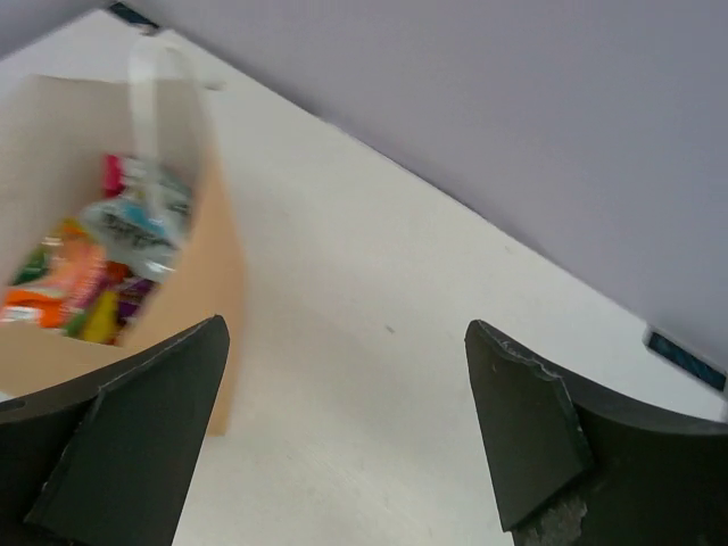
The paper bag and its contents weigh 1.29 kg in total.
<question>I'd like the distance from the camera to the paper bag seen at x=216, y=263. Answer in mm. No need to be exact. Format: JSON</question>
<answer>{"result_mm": 355}</answer>
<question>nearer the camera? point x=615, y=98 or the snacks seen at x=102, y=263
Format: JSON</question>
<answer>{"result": "snacks seen at x=102, y=263"}</answer>
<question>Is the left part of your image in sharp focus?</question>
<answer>No, the left part of the image looks soft and blurry.</answer>
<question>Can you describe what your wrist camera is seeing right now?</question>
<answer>I see a white surface with an open brown paper bag on the left, holding colourful packages. The two dark jaws of my gripper reach in from the bottom corners, with nothing between them. A plain grey area fills the upper right.</answer>
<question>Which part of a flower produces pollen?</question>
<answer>The anther, part of the stamen</answer>
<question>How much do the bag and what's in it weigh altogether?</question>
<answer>1.29 kg</answer>
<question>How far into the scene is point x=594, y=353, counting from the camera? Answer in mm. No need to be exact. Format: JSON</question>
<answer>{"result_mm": 553}</answer>
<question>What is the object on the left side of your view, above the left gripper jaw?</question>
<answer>It is an open brown paper bag with colourful packages inside.</answer>
